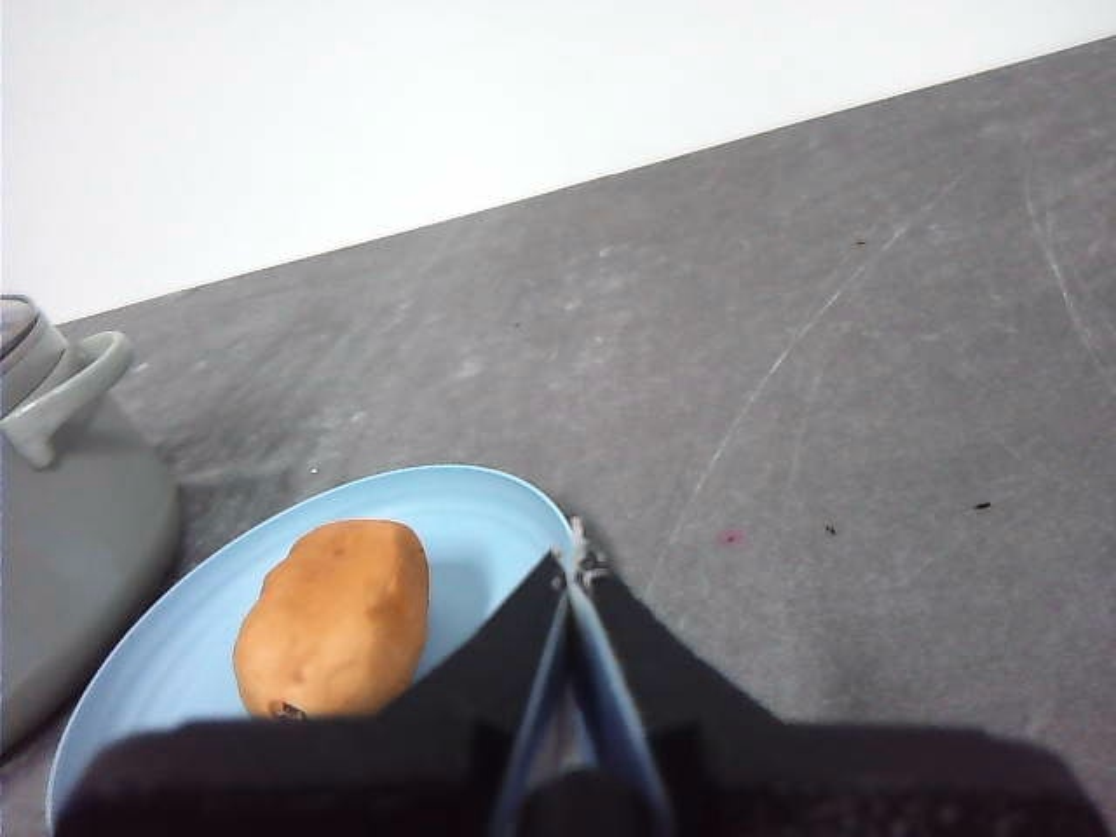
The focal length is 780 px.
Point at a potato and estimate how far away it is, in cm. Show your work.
Location: (337, 616)
Endpoints: (244, 618), (428, 618)
Apparent size = 428 - 244 = 184 px
True size ~ 6.0 cm
Depth = focal length * true size / apparent size = 780 * 6.0 / 184 = 25.4 cm
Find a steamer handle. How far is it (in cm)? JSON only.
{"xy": [61, 393], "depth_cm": 30.9}
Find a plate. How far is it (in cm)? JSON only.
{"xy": [489, 513], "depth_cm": 35.1}
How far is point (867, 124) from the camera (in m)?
0.645
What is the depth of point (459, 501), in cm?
36.1
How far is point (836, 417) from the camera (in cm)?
35.0
